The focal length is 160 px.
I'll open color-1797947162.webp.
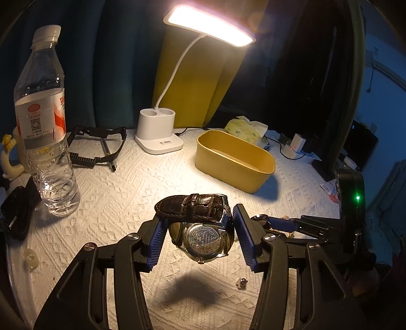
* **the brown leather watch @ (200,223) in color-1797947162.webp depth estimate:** 9.3cm
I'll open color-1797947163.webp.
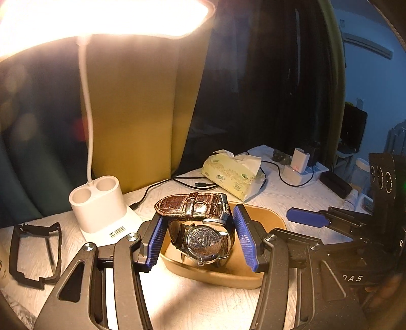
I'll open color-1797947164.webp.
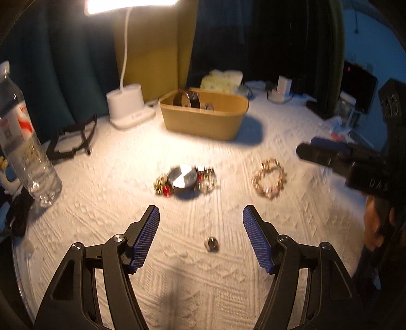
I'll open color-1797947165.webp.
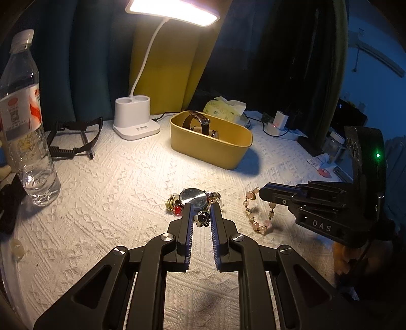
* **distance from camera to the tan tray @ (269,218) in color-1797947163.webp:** 20.6cm
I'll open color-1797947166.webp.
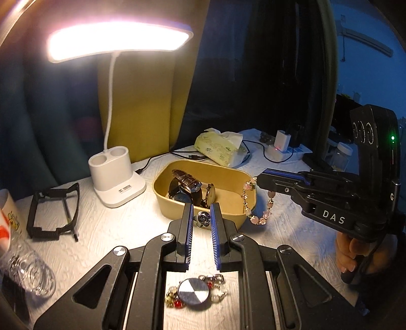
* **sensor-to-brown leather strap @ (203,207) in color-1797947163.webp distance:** 9.8cm
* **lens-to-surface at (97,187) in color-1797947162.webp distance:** 20.4cm
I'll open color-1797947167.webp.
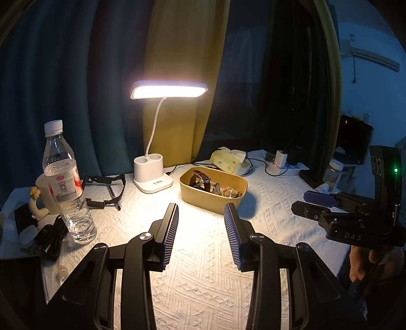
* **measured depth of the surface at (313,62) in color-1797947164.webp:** 62.2cm
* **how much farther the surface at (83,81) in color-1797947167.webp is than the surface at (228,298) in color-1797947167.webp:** 10.1cm
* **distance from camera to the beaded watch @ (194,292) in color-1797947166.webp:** 13.7cm
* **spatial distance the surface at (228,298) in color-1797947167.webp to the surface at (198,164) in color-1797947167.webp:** 47.1cm
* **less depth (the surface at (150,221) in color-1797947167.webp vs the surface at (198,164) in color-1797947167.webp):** The surface at (150,221) in color-1797947167.webp
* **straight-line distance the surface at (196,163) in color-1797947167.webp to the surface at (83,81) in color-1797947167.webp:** 48.3cm
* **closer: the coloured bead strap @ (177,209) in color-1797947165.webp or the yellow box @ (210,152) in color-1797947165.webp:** The coloured bead strap
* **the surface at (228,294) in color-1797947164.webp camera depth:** 10.3cm
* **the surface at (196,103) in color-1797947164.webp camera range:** 25.3cm
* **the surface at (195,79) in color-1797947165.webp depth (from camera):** 43.0cm
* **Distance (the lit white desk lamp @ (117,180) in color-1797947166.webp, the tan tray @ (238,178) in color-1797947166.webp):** 24.1cm
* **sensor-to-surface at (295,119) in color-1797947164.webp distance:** 35.1cm
